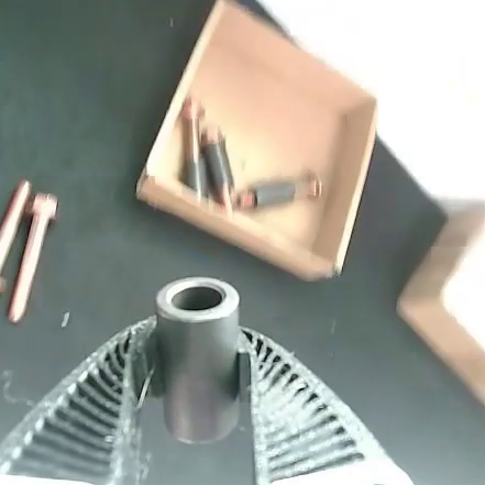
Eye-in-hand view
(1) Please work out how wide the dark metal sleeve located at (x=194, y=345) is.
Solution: 1.9 centimetres
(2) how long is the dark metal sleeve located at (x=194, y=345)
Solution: 4.2 centimetres
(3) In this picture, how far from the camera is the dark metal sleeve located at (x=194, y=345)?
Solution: 11.3 centimetres
